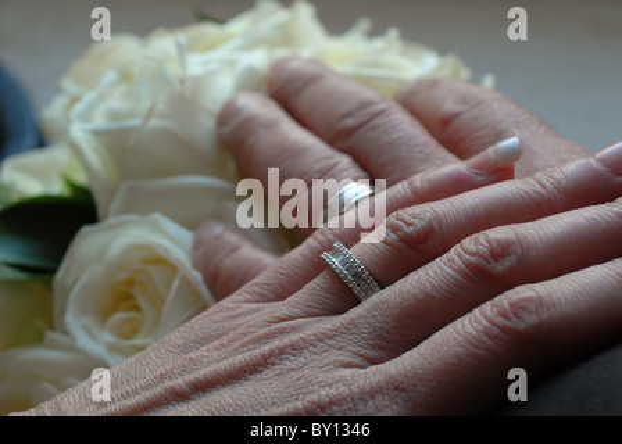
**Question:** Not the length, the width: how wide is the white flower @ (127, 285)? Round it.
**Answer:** 2 in.

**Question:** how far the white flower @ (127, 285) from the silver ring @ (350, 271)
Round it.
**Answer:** 3 in.

